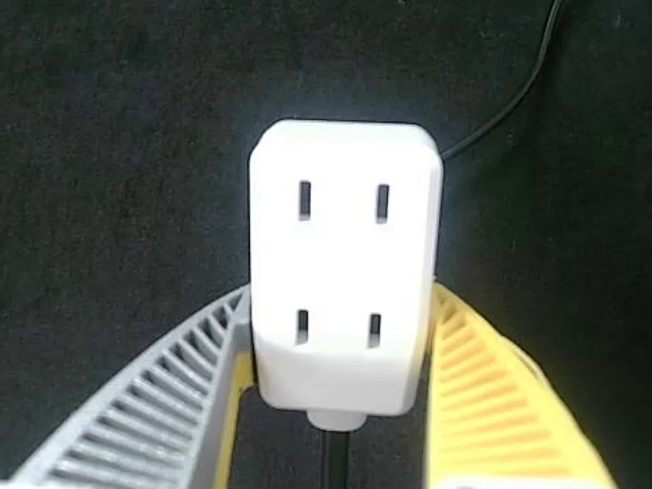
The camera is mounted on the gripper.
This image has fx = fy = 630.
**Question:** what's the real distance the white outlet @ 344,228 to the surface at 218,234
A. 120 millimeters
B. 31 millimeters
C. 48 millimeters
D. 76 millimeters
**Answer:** A

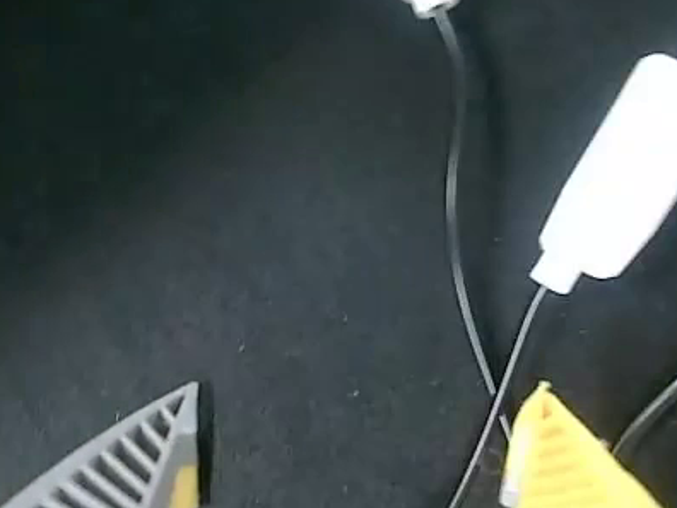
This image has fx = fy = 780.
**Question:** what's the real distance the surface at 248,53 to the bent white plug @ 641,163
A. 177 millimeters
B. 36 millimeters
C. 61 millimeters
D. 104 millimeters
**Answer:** D

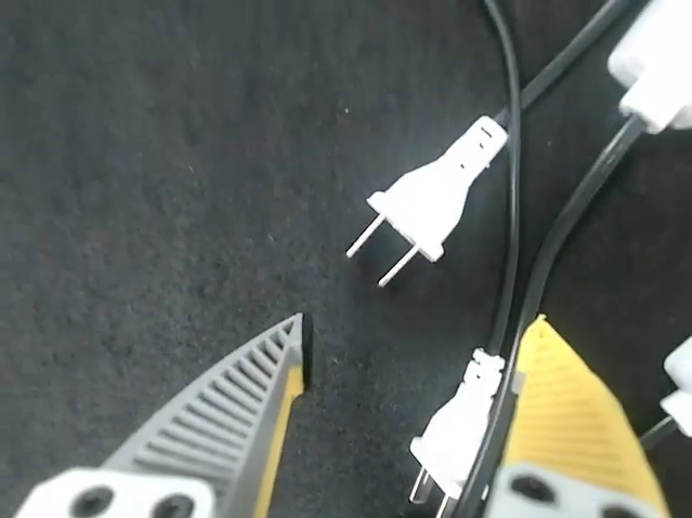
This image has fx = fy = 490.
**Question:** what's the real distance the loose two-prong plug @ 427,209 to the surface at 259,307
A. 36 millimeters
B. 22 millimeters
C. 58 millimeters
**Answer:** C

